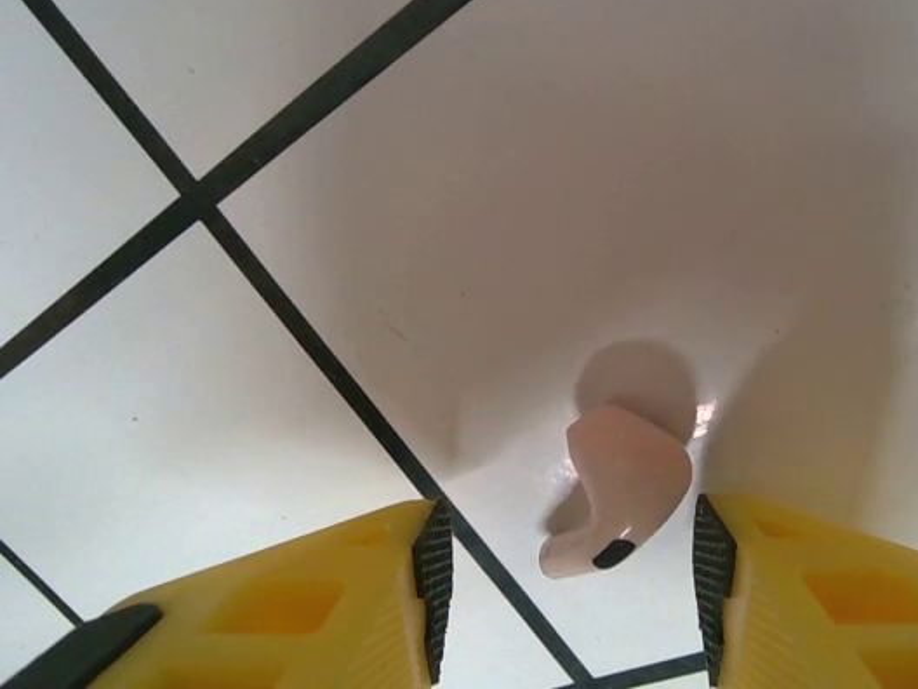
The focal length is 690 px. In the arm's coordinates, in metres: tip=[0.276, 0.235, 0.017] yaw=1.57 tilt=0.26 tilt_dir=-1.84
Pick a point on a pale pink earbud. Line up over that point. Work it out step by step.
Pale pink earbud: pixel (618, 489)
Where the gripper would land: (571, 532)
Gap right in the image ≈ 0.007 m
Gap up in the image ≈ 0.009 m
Image right, in the arm's axes = (cos(yaw), sin(yaw)) = (cos(1.57), sin(1.57)) = (0.001, 1.000)
Image up, in the arm's axes = (-sin(yaw), cos(yaw)) = (-1.000, 0.001)
Move = gap right × image right + gap up × image up = 0.007 × (0.001, 1.000) + 0.009 × (-1.000, 0.001) = (-0.009, 0.007) m
Target = tip + move = (0.276, 0.235) + (-0.009, 0.007) = (0.267, 0.242) m
Length of the move = √((-0.009)² + 0.007²) = 0.011 m
Lined up already (within 0.02 m)? 0.011 < 0.02, so yes
